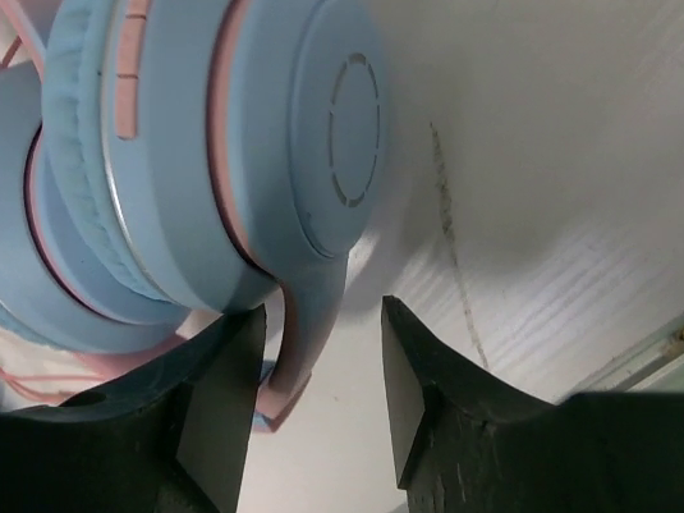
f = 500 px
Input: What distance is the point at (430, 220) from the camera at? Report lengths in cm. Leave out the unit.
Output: 15.3
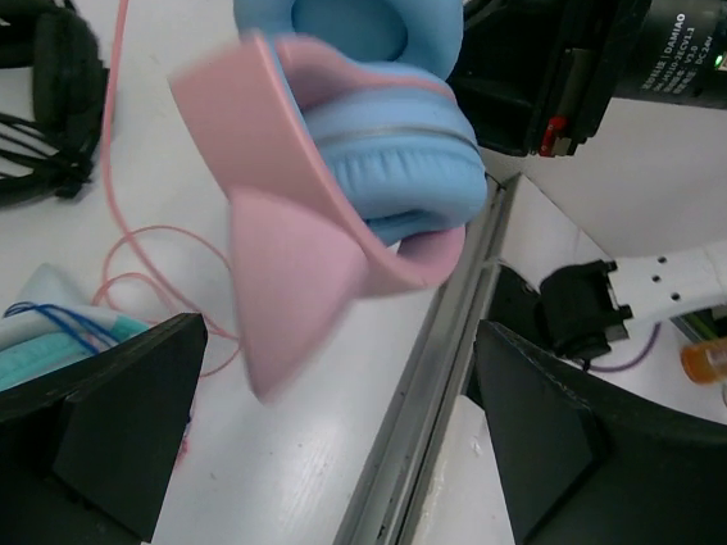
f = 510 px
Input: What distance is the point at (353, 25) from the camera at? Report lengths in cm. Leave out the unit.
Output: 16.8
